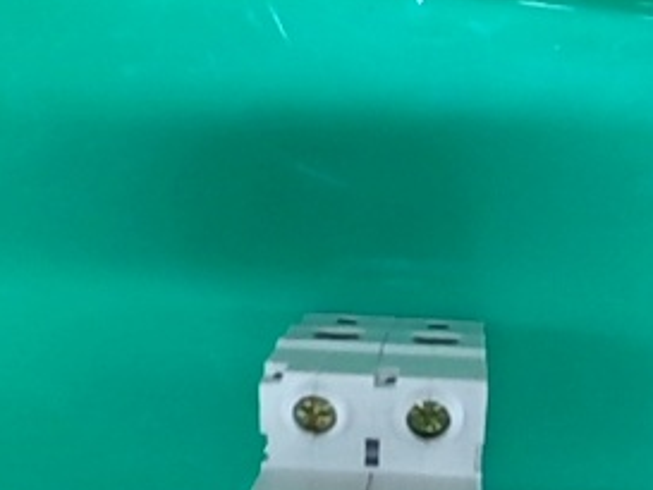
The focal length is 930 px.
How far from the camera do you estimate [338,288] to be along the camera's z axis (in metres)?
0.184

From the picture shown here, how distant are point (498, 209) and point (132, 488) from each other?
0.096 meters

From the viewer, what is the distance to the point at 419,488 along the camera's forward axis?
0.145m

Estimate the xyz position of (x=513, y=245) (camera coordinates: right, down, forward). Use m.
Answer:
(0.036, 0.000, 0.177)

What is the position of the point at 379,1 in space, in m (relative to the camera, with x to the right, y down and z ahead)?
(0.010, -0.044, 0.171)

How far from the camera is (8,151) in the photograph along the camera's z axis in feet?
0.620

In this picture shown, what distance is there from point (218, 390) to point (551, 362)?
68 millimetres

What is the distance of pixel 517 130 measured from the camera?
0.172 meters

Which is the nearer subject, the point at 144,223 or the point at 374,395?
the point at 374,395

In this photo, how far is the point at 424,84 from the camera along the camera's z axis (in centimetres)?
17.3

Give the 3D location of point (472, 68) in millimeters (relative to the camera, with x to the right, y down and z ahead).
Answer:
(27, -33, 171)

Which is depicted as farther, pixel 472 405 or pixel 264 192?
pixel 264 192

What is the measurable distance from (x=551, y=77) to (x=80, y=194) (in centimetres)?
9.3

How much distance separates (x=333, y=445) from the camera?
15.0 cm

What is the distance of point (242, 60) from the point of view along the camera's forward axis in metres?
0.178

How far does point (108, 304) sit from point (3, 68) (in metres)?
0.048

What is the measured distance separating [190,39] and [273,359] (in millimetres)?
64

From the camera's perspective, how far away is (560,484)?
185 mm

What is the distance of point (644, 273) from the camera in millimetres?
174

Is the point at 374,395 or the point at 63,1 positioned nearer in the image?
the point at 374,395

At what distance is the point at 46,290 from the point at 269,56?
0.065 meters
